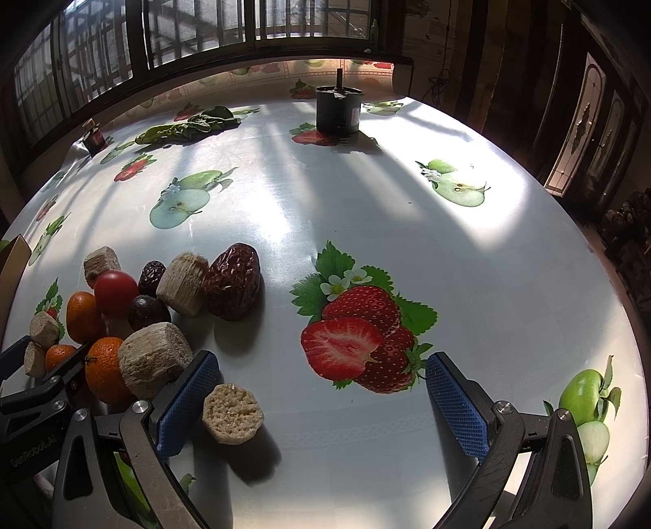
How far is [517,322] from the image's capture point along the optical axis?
0.399 ft

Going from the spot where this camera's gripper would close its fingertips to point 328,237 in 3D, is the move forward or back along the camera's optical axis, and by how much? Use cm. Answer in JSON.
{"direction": "forward", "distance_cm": 3.3}

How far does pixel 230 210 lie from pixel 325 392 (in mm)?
149

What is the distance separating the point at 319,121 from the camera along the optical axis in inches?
10.86

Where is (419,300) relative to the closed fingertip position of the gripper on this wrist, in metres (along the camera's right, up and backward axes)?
(0.054, 0.025, -0.004)

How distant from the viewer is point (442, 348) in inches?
4.57

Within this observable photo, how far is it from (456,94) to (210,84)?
116.9cm

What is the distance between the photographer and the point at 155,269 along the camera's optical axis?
0.13 metres

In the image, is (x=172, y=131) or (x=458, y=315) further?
(x=172, y=131)

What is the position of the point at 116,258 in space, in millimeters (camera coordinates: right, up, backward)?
(-154, 17, -140)

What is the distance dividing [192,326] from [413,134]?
33.9 cm

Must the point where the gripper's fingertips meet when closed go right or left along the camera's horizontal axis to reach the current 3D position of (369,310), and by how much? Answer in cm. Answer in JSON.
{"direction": "right", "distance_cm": 2.4}

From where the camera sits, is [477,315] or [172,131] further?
[172,131]

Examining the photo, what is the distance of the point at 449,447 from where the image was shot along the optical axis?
8.5cm

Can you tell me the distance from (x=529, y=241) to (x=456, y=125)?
0.647 ft

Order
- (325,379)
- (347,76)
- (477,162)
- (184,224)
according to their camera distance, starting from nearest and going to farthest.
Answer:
(325,379) → (184,224) → (477,162) → (347,76)

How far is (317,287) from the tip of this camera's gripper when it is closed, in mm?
34

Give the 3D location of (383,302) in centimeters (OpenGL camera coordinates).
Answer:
(3.3, -1.1, -13.3)

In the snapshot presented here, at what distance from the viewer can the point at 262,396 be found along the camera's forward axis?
0.337 feet

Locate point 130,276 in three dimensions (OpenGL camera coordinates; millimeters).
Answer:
(-117, 3, -121)

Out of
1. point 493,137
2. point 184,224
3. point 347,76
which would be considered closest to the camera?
point 184,224

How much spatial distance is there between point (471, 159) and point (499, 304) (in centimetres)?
17.3

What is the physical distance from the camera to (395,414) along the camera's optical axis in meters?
0.10

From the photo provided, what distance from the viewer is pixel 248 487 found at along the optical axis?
0.08 metres

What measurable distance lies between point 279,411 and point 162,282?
0.285 ft

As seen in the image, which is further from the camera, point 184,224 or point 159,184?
point 159,184

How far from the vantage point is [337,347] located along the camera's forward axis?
118 millimetres
